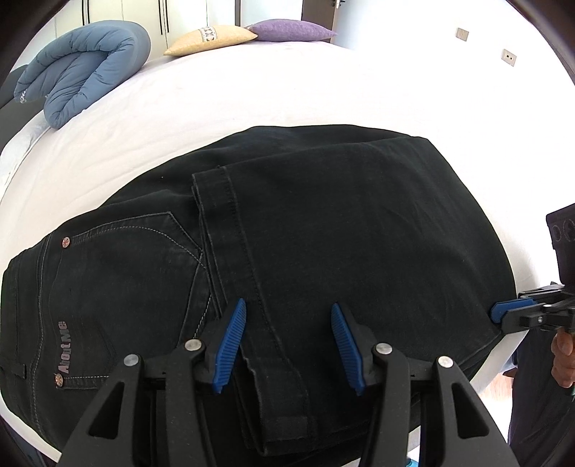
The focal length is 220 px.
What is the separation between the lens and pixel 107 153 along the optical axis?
22.1 cm

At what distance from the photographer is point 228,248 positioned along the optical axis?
0.134m

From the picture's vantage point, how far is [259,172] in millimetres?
158

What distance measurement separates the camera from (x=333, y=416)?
0.308 feet

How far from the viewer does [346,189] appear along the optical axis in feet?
0.521

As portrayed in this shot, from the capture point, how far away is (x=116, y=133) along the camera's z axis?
250mm

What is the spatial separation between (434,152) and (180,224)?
271 millimetres

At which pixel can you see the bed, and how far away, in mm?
[288,82], 341 mm

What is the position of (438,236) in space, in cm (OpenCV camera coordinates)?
(12.3, -0.7, 14.7)

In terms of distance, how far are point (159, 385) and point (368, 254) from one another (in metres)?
0.137

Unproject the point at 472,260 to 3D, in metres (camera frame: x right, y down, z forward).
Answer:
(0.161, 0.013, 0.140)

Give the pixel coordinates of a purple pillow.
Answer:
(291, 28)

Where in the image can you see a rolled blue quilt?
(87, 68)

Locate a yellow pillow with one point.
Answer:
[211, 38]

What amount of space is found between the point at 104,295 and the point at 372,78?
0.651m

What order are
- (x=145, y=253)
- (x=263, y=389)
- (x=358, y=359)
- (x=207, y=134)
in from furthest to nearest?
(x=207, y=134), (x=145, y=253), (x=263, y=389), (x=358, y=359)

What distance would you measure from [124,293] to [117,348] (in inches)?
1.61

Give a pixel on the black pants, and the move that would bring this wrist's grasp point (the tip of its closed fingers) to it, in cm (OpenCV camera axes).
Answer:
(323, 233), offset (2.5, -4.3, 1.3)

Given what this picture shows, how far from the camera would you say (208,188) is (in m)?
0.149

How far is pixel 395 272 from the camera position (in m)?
0.135

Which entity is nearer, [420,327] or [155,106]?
[420,327]

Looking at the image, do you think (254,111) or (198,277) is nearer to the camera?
(198,277)
